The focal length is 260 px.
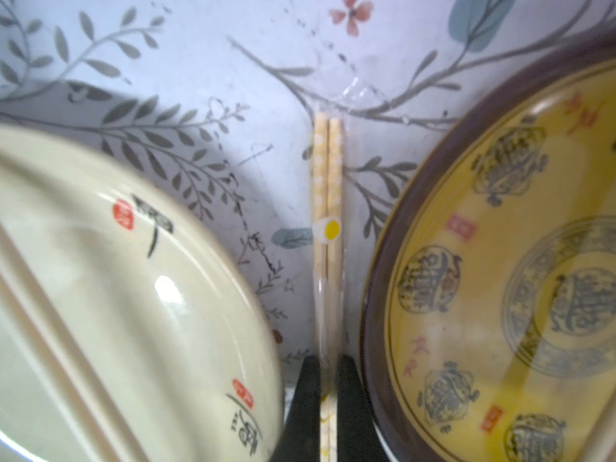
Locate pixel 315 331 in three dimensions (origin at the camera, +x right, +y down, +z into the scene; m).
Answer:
(0.003, 0.034, 0.095)

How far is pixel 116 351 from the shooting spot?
100mm

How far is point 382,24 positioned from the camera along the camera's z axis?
0.235 ft

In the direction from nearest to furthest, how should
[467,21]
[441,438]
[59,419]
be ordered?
[467,21]
[441,438]
[59,419]

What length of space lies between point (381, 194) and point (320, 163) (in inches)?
0.86

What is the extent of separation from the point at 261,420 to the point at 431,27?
0.416 ft

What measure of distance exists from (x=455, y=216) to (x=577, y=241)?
0.042m

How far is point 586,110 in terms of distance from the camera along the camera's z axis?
63 mm

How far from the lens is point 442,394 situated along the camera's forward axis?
9.0cm

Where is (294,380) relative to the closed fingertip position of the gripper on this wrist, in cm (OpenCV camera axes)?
(-1.3, 0.5, 0.5)

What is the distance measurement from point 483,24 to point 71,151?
4.53 inches

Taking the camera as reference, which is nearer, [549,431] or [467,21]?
[467,21]

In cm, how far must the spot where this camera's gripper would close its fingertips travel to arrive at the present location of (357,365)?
1.0

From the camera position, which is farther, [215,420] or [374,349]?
[215,420]

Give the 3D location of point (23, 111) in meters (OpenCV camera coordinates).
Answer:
(-0.086, -0.034, 0.085)

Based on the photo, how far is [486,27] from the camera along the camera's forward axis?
6.8 cm

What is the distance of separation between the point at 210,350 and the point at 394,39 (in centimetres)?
11.2

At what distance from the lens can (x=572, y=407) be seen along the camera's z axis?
0.088m

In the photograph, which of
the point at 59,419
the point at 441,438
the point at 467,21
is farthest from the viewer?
the point at 59,419

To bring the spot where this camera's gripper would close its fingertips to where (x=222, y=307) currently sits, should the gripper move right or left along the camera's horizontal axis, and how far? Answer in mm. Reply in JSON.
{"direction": "left", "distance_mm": 36}

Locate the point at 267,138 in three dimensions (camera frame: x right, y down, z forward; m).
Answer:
(-0.012, -0.027, 0.082)

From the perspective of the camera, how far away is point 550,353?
0.278 ft

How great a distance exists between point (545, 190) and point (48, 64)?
0.153 m

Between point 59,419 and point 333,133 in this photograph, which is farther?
point 59,419

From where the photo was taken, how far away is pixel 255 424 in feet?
0.304

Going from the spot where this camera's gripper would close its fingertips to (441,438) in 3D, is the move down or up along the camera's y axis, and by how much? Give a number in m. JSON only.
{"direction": "down", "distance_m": 0.020}

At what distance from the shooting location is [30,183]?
8.1cm
